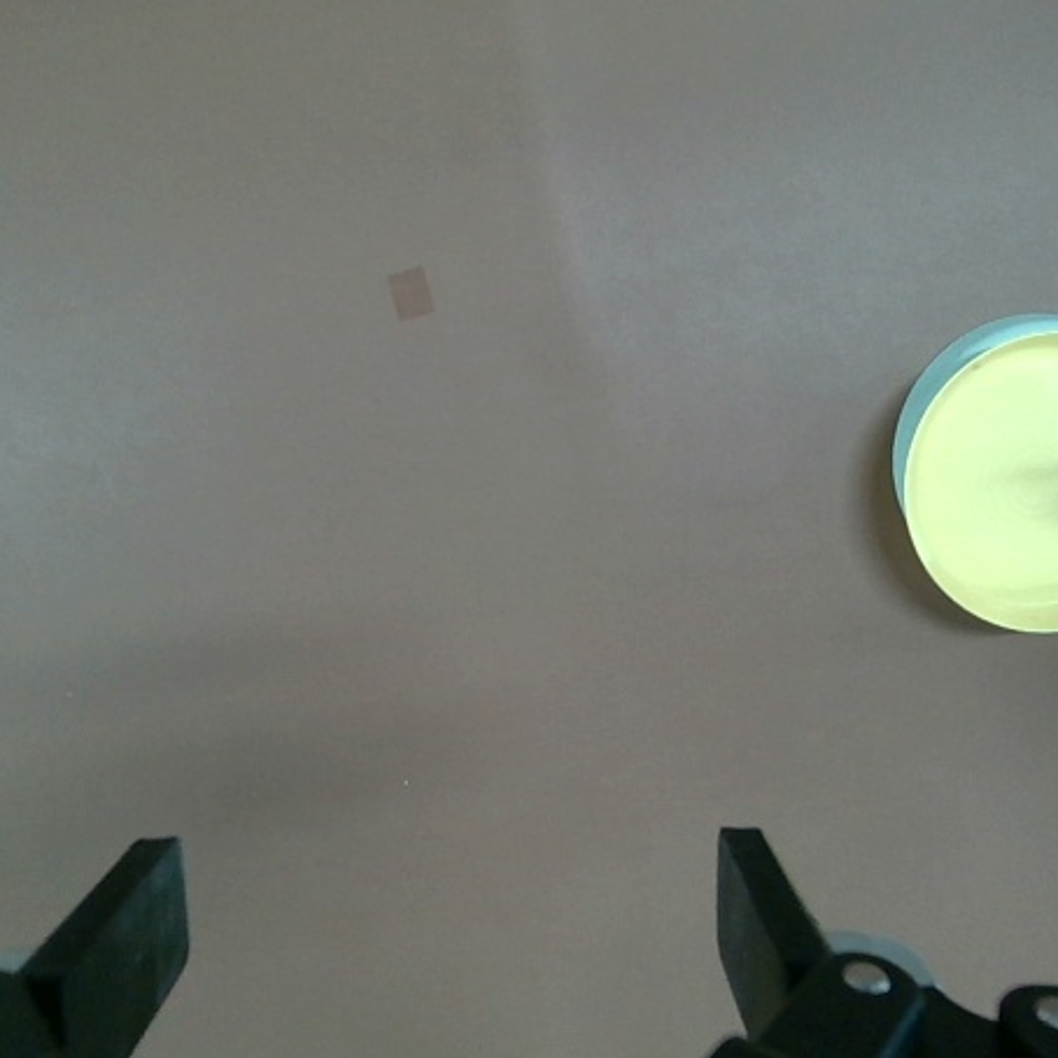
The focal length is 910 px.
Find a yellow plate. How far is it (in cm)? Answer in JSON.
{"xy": [1056, 450], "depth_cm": 57.5}
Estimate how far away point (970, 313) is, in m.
0.570
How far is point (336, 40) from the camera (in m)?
0.551
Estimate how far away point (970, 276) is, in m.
0.567
